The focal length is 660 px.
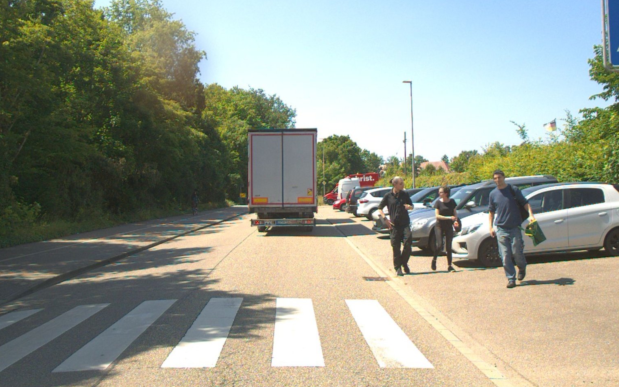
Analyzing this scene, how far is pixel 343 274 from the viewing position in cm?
1275

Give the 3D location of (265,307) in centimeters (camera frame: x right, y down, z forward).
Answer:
(-62, 150, 910)

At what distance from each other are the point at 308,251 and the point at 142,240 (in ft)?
26.8

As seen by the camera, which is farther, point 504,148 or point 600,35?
point 504,148

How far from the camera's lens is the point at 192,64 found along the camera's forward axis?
64934 mm

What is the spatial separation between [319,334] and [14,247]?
16420 mm

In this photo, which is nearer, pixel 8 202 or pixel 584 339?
pixel 584 339

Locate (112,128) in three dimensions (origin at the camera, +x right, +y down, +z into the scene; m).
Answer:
(-12.26, -3.85, 40.62)

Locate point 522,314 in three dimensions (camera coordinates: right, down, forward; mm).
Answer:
(2659, 1446, 8248)

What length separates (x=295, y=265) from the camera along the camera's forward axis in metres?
14.4

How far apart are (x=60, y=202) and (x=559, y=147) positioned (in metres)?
21.7

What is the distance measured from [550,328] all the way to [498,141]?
79.3ft

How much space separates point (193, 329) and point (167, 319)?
72cm

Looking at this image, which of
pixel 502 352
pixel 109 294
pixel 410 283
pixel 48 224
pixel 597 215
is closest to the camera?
pixel 502 352

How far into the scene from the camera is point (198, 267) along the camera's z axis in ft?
46.8

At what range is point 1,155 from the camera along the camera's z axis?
1023 inches

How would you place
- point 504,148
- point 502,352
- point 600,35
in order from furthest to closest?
point 504,148 > point 502,352 > point 600,35

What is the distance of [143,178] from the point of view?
4259cm

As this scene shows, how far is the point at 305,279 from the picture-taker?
39.7 ft

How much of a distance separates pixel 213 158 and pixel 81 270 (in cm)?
5459

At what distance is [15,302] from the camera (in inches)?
431

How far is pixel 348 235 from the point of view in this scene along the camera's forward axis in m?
24.0
